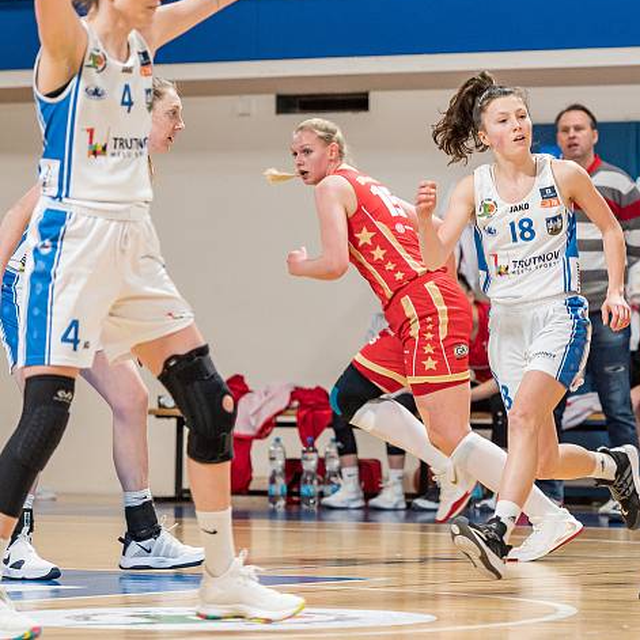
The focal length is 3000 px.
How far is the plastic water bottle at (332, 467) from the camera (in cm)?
1999.5
